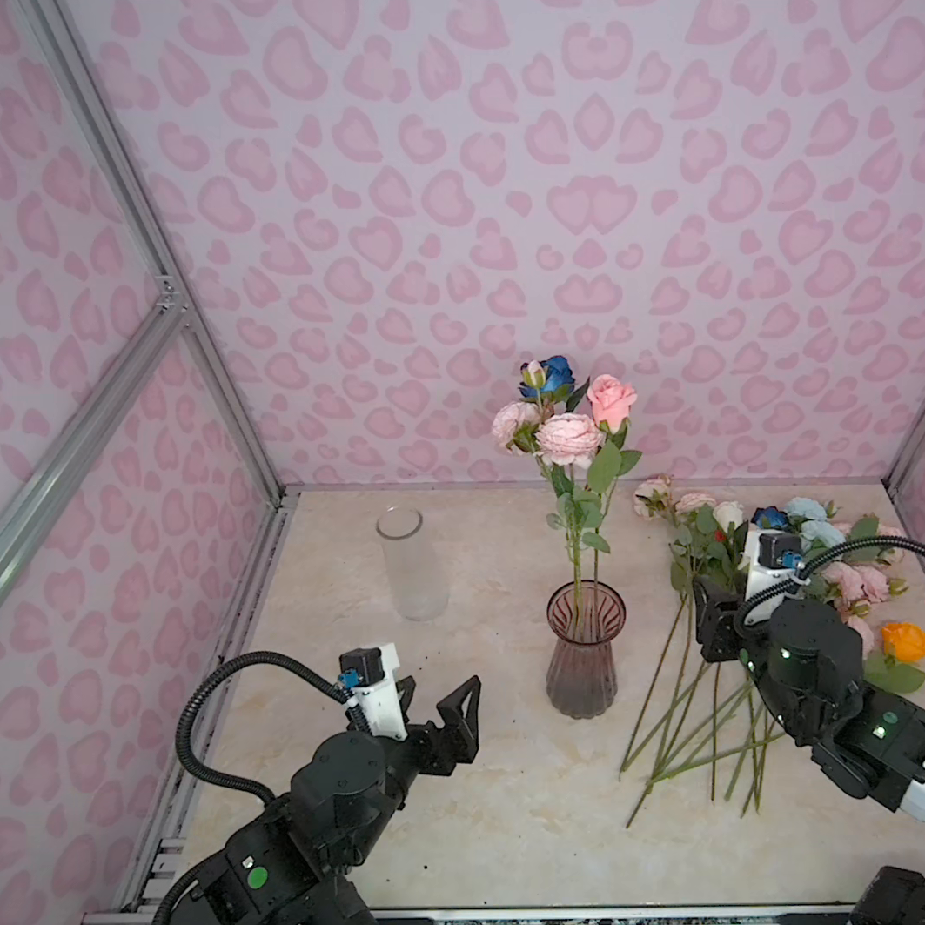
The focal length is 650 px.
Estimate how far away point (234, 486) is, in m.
1.148
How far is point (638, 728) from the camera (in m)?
0.924
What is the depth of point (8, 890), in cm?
67.9
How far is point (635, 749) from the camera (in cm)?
90.5
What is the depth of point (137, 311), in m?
0.888
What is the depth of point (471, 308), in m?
1.002
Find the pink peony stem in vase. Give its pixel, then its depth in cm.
(559, 439), 72.0 cm
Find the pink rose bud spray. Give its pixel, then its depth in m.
(655, 497), 1.167 m
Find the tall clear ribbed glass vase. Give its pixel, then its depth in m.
(402, 523), 0.918 m
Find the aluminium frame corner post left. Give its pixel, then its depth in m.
(125, 170), 0.815 m
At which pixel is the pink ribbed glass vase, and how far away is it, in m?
(586, 615), 0.848 m
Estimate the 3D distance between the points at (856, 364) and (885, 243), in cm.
20.3
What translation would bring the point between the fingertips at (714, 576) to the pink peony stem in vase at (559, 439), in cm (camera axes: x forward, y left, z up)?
-1.8, 17.6, 15.2
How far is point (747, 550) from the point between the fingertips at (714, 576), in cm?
10.1
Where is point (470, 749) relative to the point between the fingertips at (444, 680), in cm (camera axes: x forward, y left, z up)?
-7.9, -3.8, -5.1
